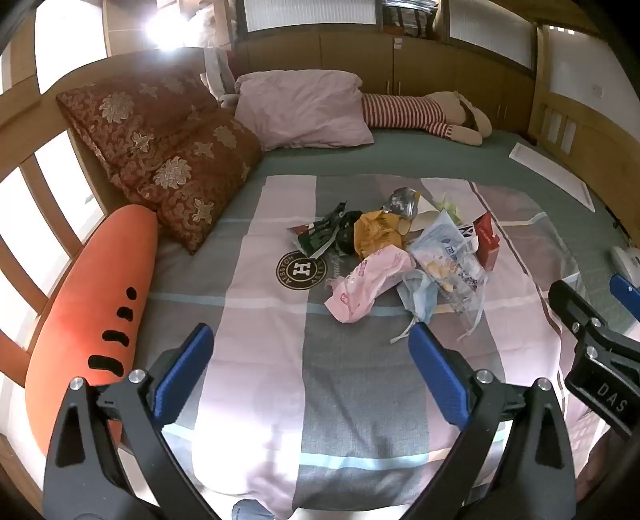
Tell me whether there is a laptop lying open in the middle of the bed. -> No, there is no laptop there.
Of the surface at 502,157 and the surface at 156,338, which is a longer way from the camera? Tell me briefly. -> Probably the surface at 502,157.
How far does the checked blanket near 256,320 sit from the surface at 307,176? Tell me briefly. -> Close to 41.8 centimetres.
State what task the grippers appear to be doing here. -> clearing rubbish off a bed
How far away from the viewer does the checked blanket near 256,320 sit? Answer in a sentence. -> I'd say 33.3 centimetres.
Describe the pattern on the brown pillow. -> floral
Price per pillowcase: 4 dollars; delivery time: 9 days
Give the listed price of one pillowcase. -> 4 dollars
